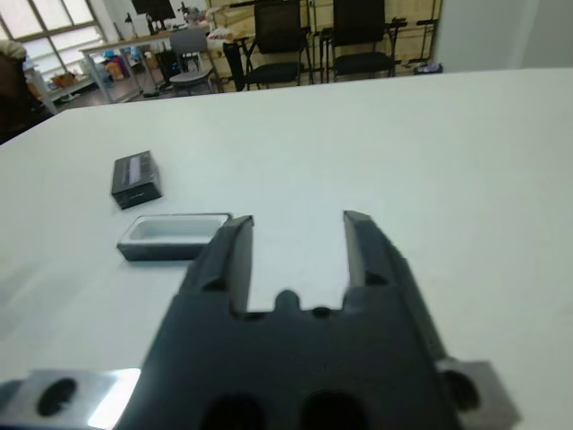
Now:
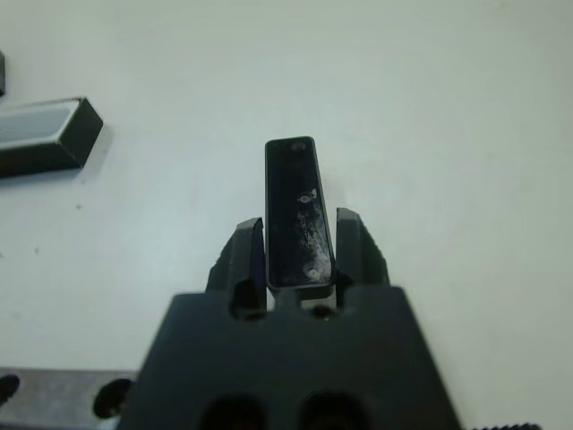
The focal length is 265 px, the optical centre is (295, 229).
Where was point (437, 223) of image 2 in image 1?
[496, 341]
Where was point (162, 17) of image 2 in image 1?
[272, 147]
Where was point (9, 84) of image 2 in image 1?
[165, 188]
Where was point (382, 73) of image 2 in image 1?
[444, 205]
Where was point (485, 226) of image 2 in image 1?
[538, 348]
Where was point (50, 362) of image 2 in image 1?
hidden
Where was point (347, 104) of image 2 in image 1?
[416, 229]
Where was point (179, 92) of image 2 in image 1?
[288, 208]
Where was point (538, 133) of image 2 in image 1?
out of view
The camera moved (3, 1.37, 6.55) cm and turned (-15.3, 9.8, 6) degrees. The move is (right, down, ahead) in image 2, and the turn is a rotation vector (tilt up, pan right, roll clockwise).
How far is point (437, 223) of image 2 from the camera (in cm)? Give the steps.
In image 1: (496, 341)
Lens distortion: small
With the camera's turn undone = (496, 341) rotated by (15.3, -9.8, -6) degrees = (429, 242)
Disparity in y = 242 - 223 = 19 px
Pixels from centre = 242 - 229 = 13 px
Depth = (focal length * move down - pixels from centre * move ahead) / disparity = (265 * 1.37 - 13 * 6.55) / 19 = (363.05 - 85.15) / 19 = 277.9 / 19 = 14.6 cm
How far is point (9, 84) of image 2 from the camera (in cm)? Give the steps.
In image 1: (165, 188)
Lens distortion: too large to triangulate
Depth by eye: about 24.9 cm
